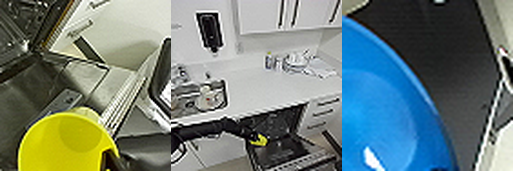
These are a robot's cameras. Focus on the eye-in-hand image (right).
Checking: how far is the spot at pixel x=471, y=137 from my camera right now?
It's roughly 440 mm from the lens.
Which is the more faraway one, the spot at pixel x=380, y=113 or the spot at pixel x=447, y=62?
The spot at pixel x=447, y=62 is further away.
Compute the depth of the spot at pixel x=479, y=33 in camera coordinates.
The camera is 430 mm from the spot at pixel x=479, y=33.
